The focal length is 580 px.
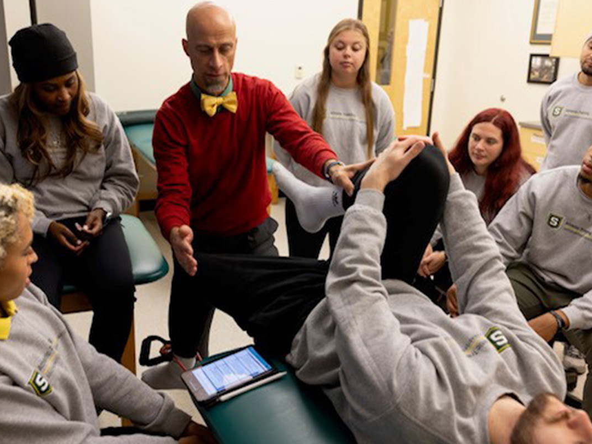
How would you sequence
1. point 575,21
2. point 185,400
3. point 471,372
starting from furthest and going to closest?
1. point 575,21
2. point 185,400
3. point 471,372

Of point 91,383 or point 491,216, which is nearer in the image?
point 91,383

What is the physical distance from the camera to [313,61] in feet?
15.6

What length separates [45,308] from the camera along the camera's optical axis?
1.21m

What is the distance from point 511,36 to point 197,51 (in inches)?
171

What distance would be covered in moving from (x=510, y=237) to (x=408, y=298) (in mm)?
1069

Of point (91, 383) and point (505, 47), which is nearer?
point (91, 383)

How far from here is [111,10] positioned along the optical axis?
3.96m

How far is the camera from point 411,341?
1.16 m

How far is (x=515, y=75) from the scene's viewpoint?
529 cm

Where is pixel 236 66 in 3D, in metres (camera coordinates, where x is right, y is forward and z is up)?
(-0.47, 4.53, 1.22)

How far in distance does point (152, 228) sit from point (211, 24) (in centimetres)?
271

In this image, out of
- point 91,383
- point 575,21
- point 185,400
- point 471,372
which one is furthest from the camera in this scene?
point 575,21

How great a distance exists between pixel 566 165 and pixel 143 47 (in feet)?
9.44

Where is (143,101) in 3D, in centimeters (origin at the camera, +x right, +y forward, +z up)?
(-113, 422, 89)

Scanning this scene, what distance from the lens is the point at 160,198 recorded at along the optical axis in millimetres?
1737

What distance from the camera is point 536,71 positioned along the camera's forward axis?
5.08 m

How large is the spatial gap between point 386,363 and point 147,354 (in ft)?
2.92

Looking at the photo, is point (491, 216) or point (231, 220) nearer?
point (231, 220)

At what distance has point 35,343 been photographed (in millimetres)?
1108

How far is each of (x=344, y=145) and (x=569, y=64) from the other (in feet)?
10.4

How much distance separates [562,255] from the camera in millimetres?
2112

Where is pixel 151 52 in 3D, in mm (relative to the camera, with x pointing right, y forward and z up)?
(-1054, 4156, 1234)
